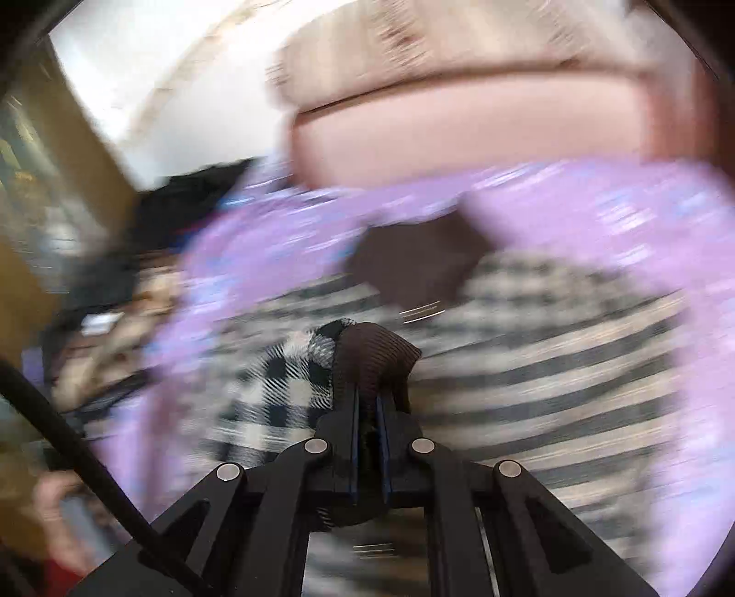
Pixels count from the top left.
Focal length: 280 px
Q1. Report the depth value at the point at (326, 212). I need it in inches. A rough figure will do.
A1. 18

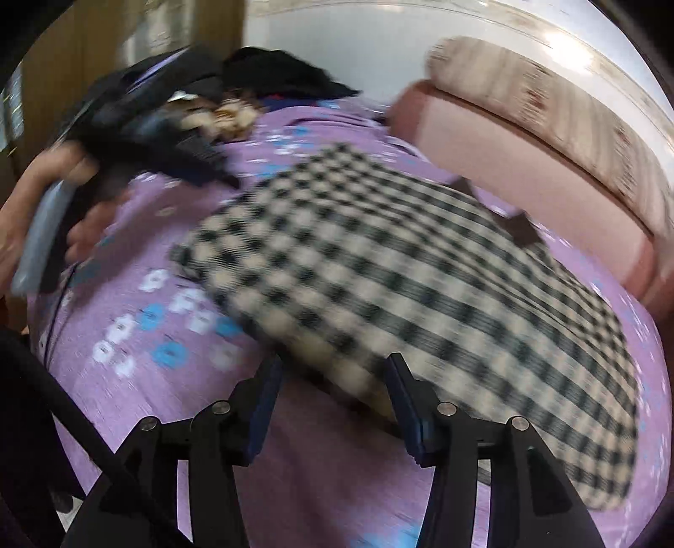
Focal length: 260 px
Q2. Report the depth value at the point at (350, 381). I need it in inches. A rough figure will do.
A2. 5

